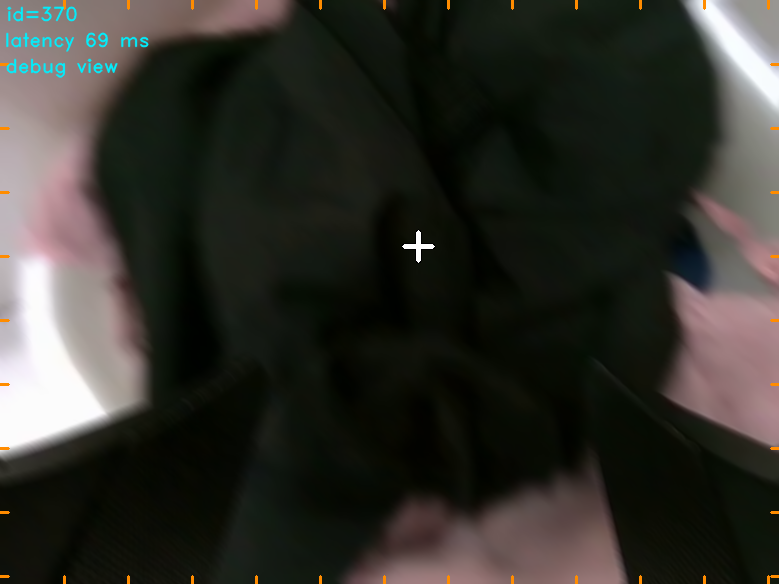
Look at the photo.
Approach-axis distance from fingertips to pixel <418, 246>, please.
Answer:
0.063 metres.
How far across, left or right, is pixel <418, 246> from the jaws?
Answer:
Left by 0.004 metres.
